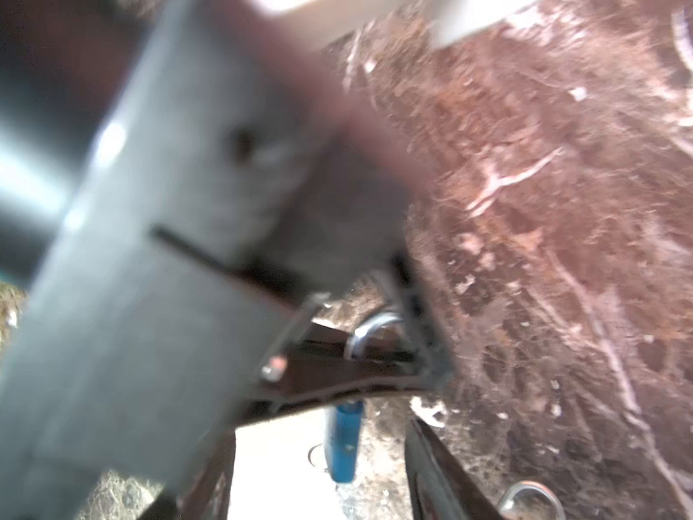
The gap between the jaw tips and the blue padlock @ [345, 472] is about 3.2 cm.
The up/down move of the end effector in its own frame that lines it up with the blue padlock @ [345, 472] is 2.9 cm down.
